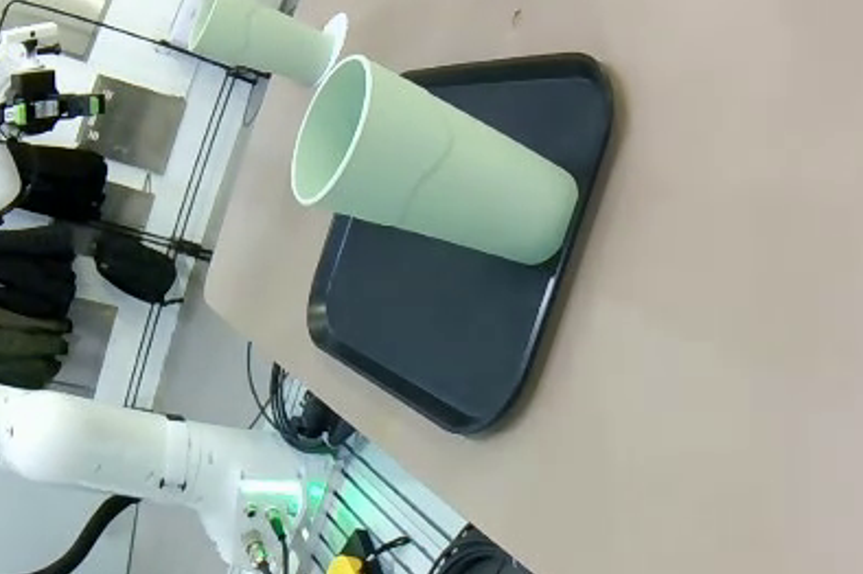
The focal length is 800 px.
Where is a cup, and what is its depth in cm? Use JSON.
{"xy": [390, 156], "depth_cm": 39.3}
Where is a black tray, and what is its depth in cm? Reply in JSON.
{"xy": [439, 320], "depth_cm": 57.8}
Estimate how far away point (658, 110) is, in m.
0.426
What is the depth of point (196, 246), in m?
4.073
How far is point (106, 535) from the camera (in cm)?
434.9
